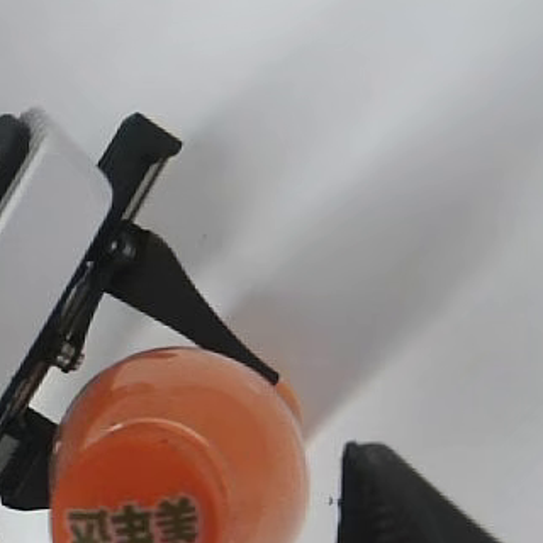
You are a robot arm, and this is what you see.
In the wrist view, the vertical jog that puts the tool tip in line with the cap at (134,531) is 1 cm down.
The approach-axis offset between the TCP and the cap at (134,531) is 1 cm.
